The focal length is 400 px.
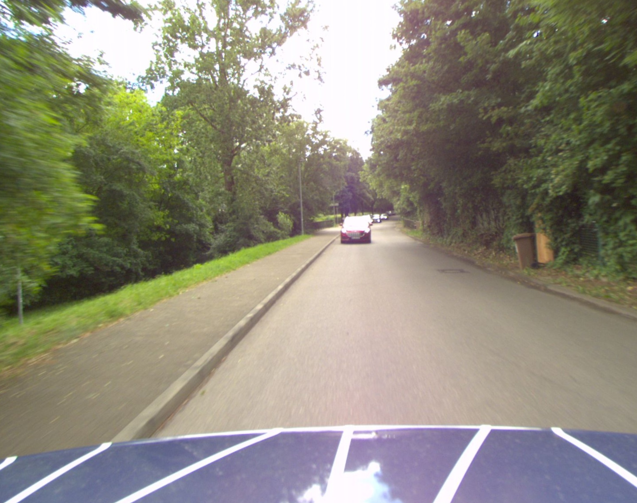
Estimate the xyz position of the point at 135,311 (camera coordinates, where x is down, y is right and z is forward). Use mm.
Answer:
(1031, -3158, 7474)

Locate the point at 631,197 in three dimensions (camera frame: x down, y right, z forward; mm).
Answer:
(-888, 5166, 6215)

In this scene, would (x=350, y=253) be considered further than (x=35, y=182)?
Yes

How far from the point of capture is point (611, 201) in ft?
23.1

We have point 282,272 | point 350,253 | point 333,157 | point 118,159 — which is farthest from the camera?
point 333,157

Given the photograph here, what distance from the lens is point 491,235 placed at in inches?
547

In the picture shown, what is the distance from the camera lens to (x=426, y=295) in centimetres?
850

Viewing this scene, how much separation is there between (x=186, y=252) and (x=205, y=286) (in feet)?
105

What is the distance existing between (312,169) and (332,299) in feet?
96.3

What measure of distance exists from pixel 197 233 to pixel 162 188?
724 centimetres

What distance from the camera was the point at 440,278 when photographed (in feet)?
34.5

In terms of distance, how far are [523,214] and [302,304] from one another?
6.87m

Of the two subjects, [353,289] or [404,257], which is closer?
[353,289]

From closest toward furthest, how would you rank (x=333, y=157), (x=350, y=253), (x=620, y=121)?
(x=620, y=121)
(x=350, y=253)
(x=333, y=157)

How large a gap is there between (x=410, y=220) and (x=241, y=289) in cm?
3260

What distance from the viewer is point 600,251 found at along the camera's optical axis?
7684 mm

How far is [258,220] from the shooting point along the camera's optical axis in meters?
30.8

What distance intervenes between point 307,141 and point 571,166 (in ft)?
109

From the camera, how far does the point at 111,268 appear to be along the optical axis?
2769 centimetres

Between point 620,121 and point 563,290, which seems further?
point 563,290

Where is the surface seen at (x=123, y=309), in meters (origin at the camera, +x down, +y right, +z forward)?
(1.02, -3.45, 7.67)

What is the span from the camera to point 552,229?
8988mm

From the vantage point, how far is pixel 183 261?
42462 mm
